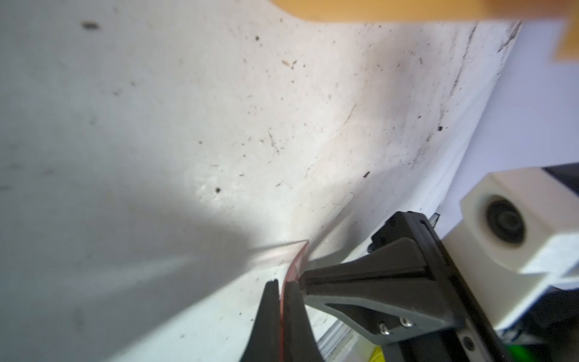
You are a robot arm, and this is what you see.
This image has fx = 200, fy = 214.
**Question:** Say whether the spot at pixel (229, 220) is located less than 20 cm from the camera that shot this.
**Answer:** Yes

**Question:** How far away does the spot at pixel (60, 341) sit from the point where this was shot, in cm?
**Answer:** 5.8 cm

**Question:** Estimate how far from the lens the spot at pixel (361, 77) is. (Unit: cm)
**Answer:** 10.7 cm

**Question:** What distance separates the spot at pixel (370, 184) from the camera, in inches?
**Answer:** 6.8 in

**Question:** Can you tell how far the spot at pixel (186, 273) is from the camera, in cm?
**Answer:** 7.9 cm

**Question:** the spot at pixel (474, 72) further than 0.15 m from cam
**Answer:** Yes

